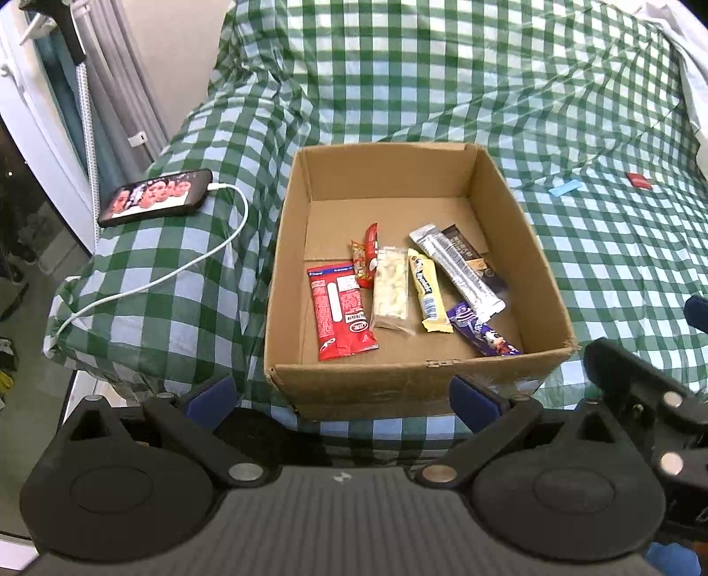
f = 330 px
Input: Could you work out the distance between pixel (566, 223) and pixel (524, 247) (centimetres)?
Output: 26 cm
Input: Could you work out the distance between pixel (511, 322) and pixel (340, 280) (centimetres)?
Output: 22 cm
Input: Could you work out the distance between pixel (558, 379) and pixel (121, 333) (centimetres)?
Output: 48 cm
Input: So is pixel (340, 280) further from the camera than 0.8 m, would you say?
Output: no
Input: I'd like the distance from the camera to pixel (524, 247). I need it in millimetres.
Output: 329 mm
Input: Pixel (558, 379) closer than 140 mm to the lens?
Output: no
